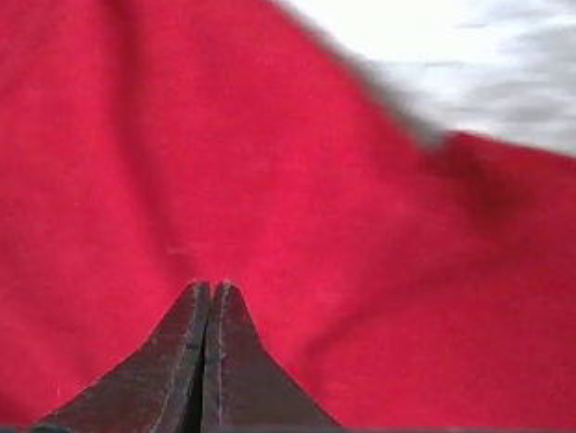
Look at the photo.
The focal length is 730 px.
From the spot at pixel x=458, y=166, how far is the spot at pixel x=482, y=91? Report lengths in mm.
approx. 20 mm
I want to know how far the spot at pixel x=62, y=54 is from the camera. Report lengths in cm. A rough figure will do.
approx. 23 cm
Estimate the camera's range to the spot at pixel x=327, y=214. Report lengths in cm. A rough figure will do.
approx. 21 cm
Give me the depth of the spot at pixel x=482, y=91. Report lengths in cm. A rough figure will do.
approx. 19 cm
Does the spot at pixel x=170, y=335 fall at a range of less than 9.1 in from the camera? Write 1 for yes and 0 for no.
1
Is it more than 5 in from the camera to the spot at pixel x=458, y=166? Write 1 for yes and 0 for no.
1
